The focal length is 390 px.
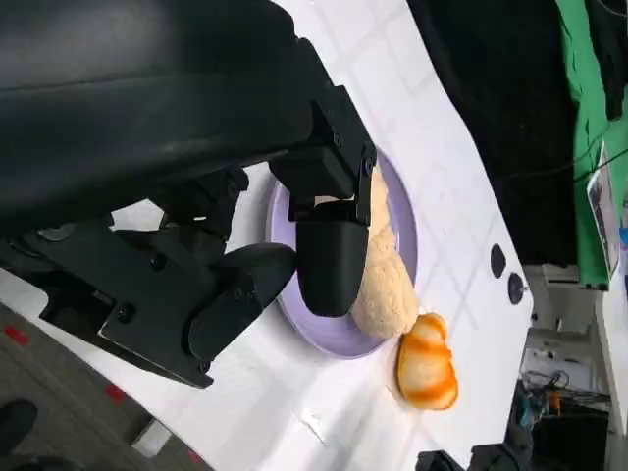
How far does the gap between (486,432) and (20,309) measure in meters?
0.598

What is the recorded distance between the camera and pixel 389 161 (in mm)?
372

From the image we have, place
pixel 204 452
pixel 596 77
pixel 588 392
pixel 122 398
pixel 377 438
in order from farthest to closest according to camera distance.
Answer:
pixel 588 392 > pixel 122 398 > pixel 596 77 > pixel 377 438 > pixel 204 452

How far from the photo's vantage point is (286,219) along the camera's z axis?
30.4cm

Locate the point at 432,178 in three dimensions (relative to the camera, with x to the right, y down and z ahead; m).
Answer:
(0.143, -0.075, 0.491)

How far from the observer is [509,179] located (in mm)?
846

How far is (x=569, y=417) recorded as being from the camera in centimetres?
206.1

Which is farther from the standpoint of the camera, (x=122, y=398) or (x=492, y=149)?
(x=122, y=398)

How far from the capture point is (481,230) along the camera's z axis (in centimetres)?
58.9

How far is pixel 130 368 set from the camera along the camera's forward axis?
0.225 meters

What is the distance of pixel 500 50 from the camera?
70.8 cm

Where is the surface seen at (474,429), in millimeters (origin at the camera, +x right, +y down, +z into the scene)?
(216, 269, 534)

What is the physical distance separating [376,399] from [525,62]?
66.2 cm

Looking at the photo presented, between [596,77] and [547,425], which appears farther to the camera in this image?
[547,425]

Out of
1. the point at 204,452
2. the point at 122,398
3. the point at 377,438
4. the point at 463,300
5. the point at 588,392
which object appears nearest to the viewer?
the point at 204,452

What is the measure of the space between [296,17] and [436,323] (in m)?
0.337

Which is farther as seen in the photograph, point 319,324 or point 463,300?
point 463,300

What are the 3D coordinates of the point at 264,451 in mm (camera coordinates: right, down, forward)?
(-41, 162, 288)

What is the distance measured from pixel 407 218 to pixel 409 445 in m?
0.251

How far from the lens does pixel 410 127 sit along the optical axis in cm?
46.3

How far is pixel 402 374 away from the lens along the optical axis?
0.400 metres

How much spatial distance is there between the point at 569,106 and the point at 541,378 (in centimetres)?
185.9

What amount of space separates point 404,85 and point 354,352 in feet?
1.038
